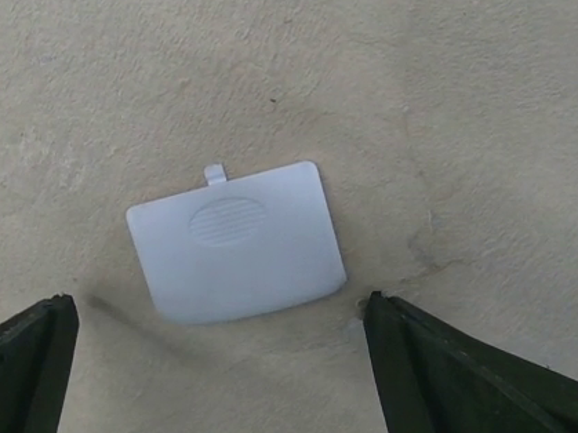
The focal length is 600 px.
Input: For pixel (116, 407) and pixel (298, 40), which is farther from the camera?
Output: That's pixel (116, 407).
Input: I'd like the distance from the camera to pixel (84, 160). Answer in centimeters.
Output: Looks like 14.5 cm.
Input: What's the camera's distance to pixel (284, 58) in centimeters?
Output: The camera is 13.7 cm from pixel (284, 58).
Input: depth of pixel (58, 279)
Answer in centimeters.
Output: Pixel (58, 279) sits about 15.7 cm away.
